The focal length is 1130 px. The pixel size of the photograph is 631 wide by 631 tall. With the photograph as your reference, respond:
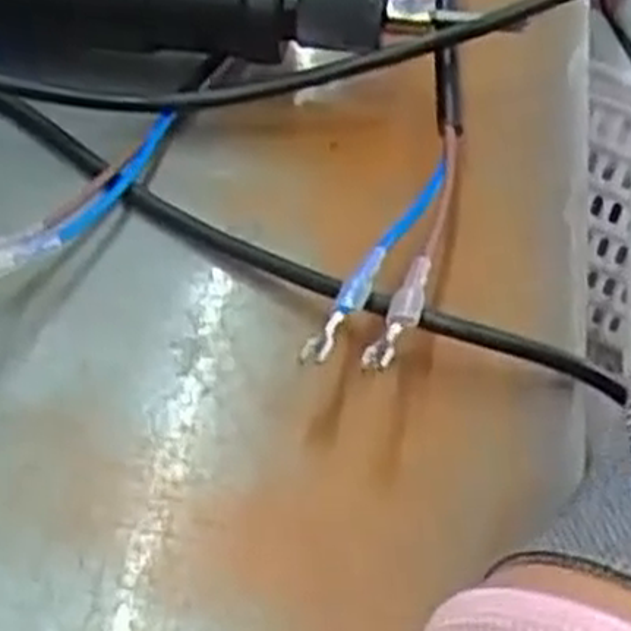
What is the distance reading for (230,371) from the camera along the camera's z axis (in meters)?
0.314

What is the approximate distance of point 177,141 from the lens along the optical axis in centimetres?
38.0

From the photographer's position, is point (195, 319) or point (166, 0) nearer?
point (195, 319)

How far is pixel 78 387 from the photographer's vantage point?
1.015ft

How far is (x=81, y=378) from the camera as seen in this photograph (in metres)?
0.312

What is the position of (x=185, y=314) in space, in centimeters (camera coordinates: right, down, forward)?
(-3.8, 0.0, 33.0)

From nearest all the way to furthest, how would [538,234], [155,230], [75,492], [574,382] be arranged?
[75,492]
[574,382]
[155,230]
[538,234]

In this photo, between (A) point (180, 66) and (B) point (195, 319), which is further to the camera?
(A) point (180, 66)

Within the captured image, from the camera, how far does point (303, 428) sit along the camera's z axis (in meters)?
0.307

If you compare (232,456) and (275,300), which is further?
(275,300)

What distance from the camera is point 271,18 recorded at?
0.385m

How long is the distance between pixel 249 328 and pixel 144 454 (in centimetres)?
5.3

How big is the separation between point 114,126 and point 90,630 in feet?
0.597

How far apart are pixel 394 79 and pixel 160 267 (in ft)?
0.364

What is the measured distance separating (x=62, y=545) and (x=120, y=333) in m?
0.072

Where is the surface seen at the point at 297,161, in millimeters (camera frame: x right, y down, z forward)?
(-6, -52, 388)

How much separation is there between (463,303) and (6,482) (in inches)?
8.73

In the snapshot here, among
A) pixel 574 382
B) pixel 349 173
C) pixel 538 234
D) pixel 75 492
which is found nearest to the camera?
pixel 75 492

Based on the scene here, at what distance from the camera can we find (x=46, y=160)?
0.378 metres

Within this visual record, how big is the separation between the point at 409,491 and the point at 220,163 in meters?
0.143

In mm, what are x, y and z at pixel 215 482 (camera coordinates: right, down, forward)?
(-26, 43, 290)

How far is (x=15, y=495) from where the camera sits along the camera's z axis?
283 millimetres

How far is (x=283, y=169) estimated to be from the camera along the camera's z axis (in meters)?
0.388
